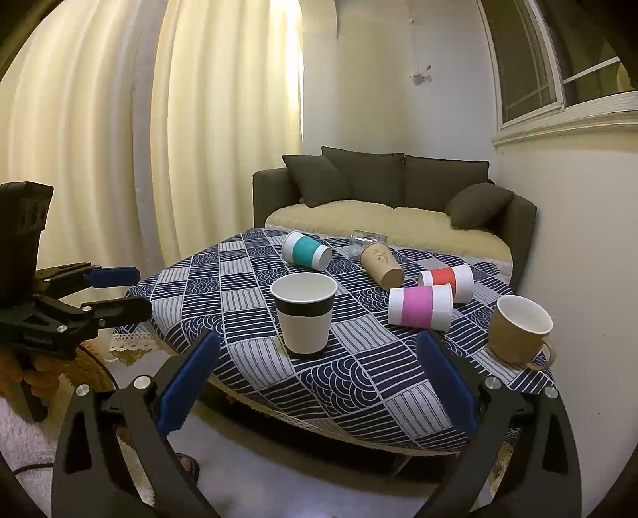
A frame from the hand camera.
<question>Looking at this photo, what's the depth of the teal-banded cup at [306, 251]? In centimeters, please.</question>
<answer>51.1 centimeters</answer>
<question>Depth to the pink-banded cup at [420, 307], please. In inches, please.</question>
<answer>12.3 inches</answer>
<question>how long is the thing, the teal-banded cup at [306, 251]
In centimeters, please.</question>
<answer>10.9 centimeters</answer>
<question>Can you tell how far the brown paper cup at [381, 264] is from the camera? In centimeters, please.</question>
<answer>44.5 centimeters</answer>
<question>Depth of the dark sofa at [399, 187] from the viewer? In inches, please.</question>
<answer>54.3 inches</answer>
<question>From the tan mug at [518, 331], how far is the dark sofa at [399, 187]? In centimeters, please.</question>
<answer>131.0 centimeters</answer>
